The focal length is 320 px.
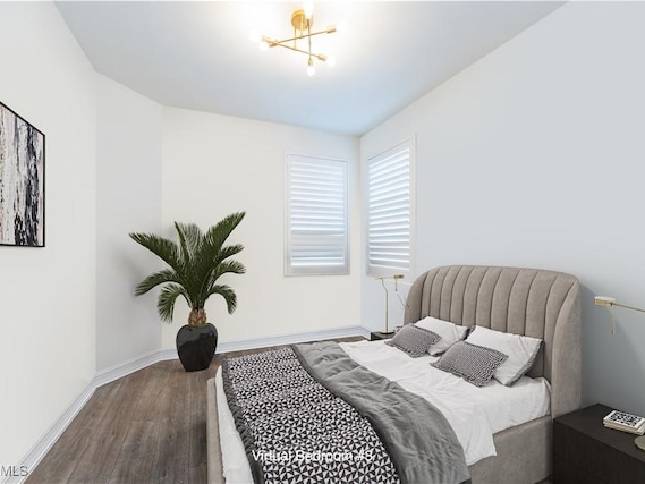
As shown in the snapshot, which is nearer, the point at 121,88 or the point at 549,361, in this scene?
the point at 549,361

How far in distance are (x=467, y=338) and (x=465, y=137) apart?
184 centimetres

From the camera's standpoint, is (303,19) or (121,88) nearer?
(303,19)

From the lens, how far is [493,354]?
2.15m

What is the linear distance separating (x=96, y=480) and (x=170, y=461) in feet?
1.28

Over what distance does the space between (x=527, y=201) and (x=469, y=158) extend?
0.71 metres

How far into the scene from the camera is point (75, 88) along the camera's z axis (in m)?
2.61

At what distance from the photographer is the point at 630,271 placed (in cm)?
199

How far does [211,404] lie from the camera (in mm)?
1992

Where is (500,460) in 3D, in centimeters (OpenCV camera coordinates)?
(95, 117, 177)

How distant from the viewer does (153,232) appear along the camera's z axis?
12.1 ft

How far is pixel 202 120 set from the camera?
401cm

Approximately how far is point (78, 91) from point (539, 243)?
3917mm

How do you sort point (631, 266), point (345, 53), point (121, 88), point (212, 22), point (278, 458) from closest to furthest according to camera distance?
point (278, 458)
point (631, 266)
point (212, 22)
point (345, 53)
point (121, 88)

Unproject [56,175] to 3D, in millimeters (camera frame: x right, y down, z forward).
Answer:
(-1987, -498, 2344)

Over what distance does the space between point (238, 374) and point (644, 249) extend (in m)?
2.55

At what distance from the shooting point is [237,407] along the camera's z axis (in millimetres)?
1680

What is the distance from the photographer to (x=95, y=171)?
10.2 feet

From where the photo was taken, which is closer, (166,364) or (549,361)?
(549,361)

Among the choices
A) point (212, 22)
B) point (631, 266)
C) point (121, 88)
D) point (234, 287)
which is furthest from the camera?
point (234, 287)

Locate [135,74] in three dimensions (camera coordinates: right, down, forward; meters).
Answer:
(-1.83, -1.63, 3.09)

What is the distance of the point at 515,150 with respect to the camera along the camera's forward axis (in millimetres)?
2662

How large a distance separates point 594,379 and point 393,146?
300 cm
